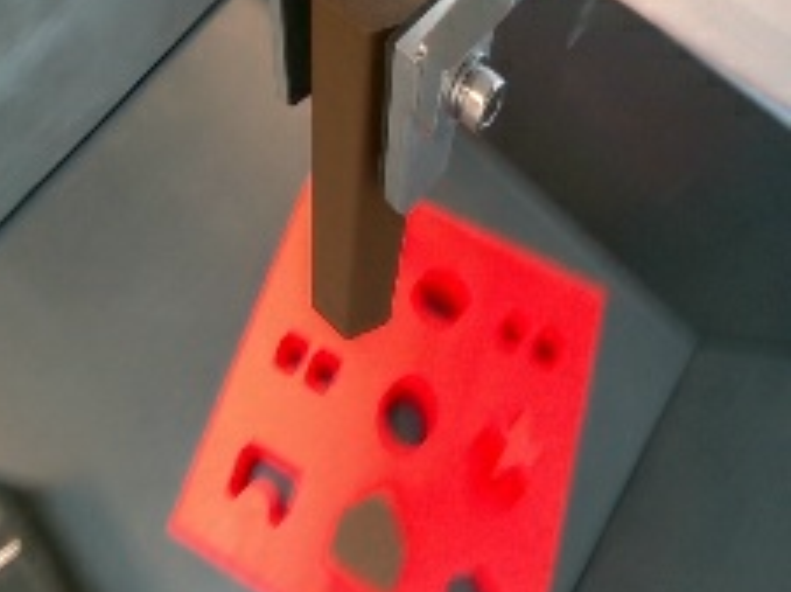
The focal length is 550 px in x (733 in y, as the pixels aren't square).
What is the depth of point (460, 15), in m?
0.113
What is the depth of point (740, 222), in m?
0.365
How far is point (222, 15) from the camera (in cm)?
56.3
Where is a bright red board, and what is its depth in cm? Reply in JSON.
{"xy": [495, 341], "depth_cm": 38.6}
